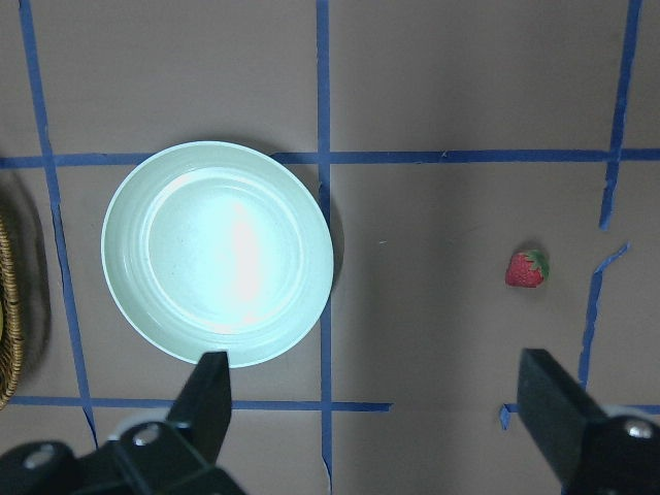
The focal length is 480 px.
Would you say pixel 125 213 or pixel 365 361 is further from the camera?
pixel 365 361

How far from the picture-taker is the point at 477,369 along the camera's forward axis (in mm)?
447

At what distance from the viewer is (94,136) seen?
0.407 meters

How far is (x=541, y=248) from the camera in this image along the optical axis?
16.35 inches

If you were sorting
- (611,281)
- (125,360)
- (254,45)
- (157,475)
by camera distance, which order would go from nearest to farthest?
(157,475) < (254,45) < (611,281) < (125,360)

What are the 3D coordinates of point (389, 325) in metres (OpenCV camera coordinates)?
(0.046, 0.072, 0.439)

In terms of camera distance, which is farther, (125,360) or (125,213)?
(125,360)

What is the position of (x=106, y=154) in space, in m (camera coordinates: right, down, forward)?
(-0.197, -0.078, 0.410)

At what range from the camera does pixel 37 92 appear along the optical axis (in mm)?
399

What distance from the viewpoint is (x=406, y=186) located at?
1.334ft

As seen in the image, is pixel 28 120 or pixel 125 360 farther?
pixel 125 360

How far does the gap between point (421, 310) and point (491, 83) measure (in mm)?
201

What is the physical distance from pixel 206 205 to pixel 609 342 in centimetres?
37.9

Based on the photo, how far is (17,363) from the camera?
423 mm

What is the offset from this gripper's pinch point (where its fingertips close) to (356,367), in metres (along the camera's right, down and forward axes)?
(0.005, 0.075, 0.292)

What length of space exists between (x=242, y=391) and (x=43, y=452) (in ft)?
1.262

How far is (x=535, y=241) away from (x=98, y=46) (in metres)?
0.397

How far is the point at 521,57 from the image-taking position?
37.7 cm

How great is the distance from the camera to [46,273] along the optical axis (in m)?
0.440

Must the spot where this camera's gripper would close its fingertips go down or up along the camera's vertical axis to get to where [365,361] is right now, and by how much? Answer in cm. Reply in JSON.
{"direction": "down", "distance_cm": 6.9}

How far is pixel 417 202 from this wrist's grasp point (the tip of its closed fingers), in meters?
0.268

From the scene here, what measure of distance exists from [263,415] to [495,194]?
29.9 cm

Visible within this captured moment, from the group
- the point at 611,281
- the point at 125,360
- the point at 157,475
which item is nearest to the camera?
the point at 157,475

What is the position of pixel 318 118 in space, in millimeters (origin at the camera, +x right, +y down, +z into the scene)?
(-17, -105, 395)

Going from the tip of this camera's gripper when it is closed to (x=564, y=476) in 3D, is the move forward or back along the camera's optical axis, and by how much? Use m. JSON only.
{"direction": "back", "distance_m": 0.045}

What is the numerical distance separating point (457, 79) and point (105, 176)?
0.305 meters

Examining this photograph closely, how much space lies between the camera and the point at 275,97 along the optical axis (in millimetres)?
393
